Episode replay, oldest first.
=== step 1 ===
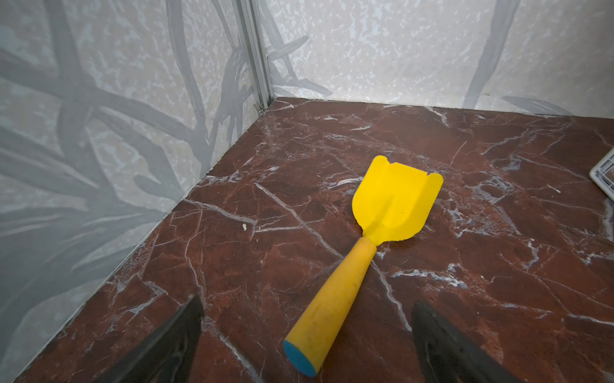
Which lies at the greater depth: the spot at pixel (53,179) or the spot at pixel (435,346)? the spot at pixel (53,179)
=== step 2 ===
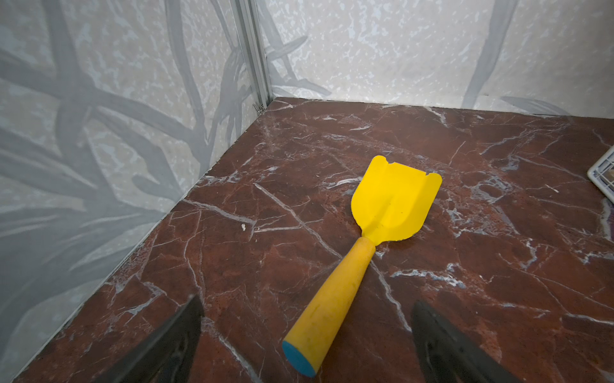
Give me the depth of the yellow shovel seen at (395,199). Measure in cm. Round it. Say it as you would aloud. twenty-two centimetres
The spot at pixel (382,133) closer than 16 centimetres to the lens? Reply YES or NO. NO
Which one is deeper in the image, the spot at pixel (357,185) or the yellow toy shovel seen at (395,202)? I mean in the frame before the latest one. the spot at pixel (357,185)
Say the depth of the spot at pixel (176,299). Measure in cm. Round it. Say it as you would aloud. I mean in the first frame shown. nineteen centimetres
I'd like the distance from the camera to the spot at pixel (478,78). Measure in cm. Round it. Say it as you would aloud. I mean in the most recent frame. thirty-five centimetres
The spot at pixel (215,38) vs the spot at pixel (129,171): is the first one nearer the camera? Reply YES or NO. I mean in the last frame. NO
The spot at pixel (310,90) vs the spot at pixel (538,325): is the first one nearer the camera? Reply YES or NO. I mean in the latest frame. NO
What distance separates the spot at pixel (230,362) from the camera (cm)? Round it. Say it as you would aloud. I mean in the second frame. fifteen centimetres
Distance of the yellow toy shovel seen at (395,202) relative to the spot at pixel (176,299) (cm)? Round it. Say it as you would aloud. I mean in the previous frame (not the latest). twenty-two centimetres
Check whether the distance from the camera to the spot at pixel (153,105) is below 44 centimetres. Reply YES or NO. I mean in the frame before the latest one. YES
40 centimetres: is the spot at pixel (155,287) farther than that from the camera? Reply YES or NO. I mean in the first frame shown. NO
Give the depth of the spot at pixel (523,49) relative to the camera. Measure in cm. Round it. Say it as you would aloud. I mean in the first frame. thirty-one centimetres
